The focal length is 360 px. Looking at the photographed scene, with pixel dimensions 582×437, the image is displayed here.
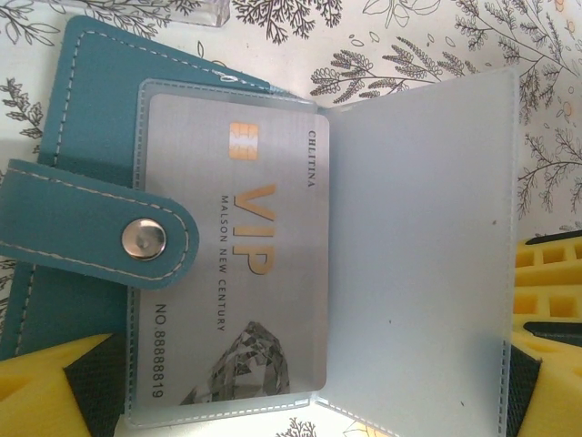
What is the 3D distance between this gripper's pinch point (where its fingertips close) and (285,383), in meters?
0.020

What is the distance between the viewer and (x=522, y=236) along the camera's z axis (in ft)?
0.622

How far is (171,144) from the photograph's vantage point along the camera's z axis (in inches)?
3.82

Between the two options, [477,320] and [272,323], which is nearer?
[477,320]

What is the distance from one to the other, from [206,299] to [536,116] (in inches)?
8.24

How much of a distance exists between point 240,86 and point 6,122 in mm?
65

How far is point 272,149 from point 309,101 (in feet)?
0.085

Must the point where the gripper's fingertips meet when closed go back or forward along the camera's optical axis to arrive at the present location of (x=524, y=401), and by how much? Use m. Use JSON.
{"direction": "back", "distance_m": 0.019}

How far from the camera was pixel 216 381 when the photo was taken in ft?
0.325

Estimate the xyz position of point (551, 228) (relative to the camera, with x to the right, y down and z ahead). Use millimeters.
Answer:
(149, 6, 203)

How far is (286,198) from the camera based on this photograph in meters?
0.109

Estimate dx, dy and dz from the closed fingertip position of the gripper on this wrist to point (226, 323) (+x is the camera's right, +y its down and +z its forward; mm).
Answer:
(-21, -5, 7)

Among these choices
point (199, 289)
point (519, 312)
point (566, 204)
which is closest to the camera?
point (199, 289)

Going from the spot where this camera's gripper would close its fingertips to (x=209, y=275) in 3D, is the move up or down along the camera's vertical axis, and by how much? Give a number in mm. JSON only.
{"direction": "up", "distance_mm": 19}

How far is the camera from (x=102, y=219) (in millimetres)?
84

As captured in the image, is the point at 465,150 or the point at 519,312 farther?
the point at 519,312

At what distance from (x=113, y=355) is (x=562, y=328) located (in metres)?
0.133

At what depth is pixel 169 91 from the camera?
0.099 m

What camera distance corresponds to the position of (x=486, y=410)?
0.080 m

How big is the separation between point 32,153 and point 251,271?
0.066 metres

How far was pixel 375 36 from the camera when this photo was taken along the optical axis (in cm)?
14.7

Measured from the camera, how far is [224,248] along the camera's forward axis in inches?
4.01

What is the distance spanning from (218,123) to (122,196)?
0.111 feet

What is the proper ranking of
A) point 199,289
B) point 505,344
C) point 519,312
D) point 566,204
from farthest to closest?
point 566,204 → point 519,312 → point 199,289 → point 505,344

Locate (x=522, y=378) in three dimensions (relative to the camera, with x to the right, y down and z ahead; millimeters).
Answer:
(49, 34, 75)

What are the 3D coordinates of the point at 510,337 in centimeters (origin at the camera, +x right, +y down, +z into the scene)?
(4.8, 2.6, 7.8)

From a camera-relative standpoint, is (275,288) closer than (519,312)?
Yes
